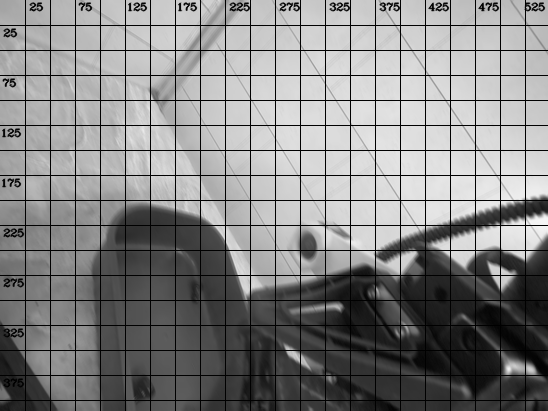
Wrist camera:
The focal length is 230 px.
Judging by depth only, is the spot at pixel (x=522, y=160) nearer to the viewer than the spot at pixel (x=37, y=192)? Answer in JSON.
{"result": false}
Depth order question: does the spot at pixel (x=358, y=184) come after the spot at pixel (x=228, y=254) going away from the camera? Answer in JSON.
{"result": true}
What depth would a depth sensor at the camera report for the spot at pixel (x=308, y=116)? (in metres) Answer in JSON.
{"result_m": 0.485}
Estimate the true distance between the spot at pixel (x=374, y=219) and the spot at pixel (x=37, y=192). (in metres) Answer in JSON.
{"result_m": 0.509}
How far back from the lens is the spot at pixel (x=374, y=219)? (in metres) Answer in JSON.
{"result_m": 0.470}
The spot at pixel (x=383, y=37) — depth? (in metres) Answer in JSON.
{"result_m": 0.436}
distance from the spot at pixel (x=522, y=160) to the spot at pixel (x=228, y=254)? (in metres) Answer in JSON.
{"result_m": 0.478}
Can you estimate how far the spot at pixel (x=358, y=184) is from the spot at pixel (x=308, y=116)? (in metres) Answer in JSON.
{"result_m": 0.163}
